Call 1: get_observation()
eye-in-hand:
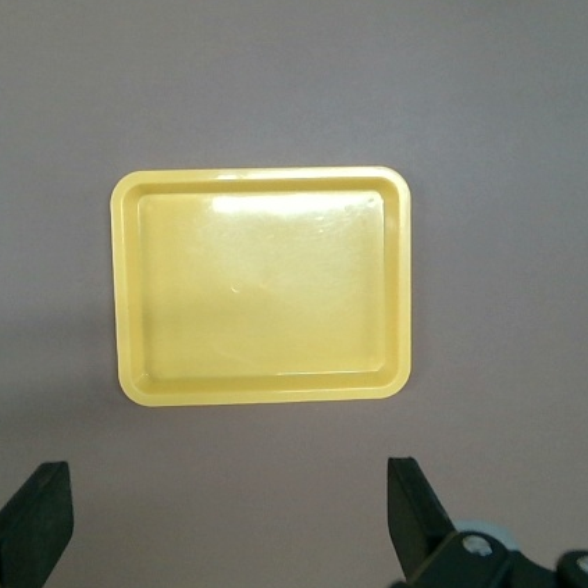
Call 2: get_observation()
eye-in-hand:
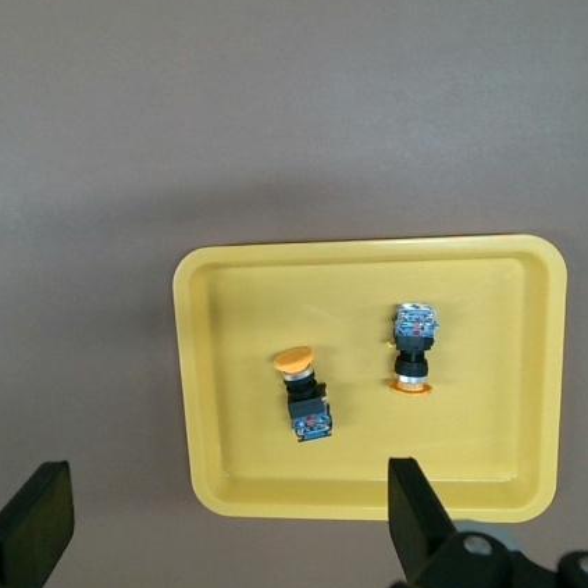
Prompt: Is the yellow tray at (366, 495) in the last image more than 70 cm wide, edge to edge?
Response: No.

